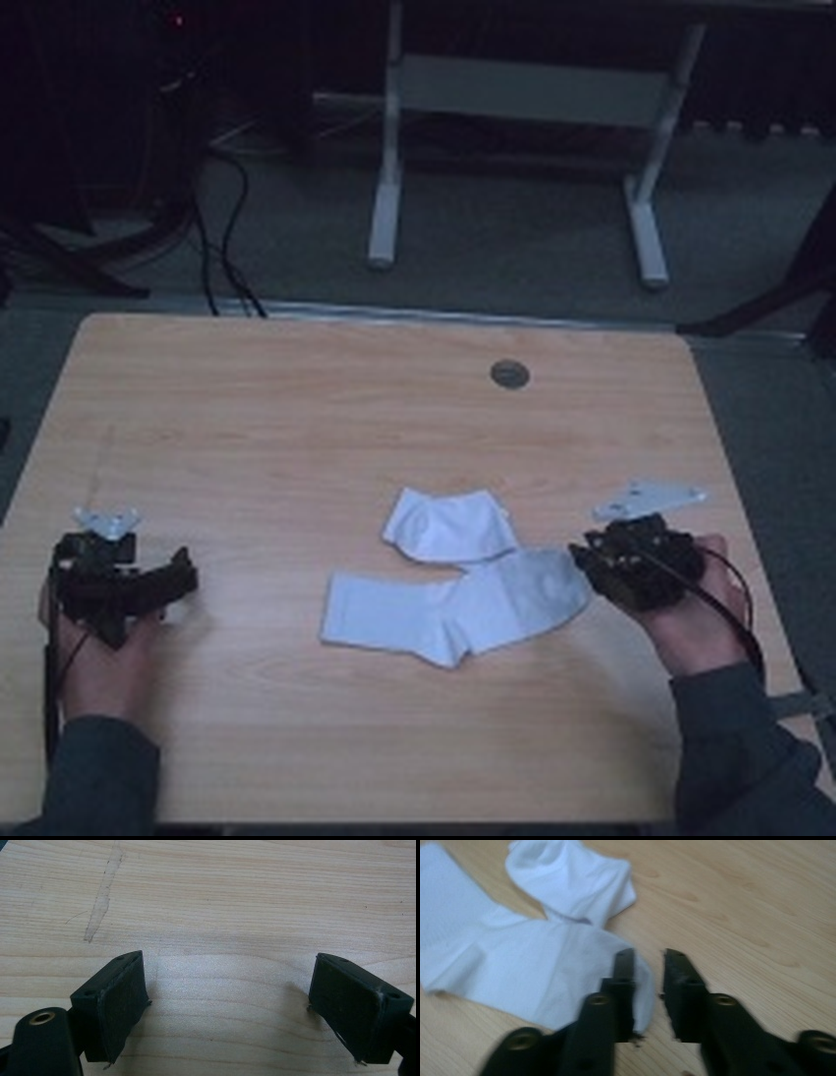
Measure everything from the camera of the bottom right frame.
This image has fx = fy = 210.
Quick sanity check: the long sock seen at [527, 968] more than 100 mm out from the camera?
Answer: Yes
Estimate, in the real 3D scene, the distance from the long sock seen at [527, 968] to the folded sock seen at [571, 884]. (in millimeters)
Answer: 93 mm
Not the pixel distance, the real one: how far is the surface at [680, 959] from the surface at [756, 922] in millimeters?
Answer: 178 mm
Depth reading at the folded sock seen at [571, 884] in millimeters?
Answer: 212 mm
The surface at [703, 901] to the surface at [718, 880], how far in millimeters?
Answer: 39 mm
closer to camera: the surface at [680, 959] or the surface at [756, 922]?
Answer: The surface at [680, 959]
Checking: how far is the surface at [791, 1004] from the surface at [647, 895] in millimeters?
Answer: 170 mm
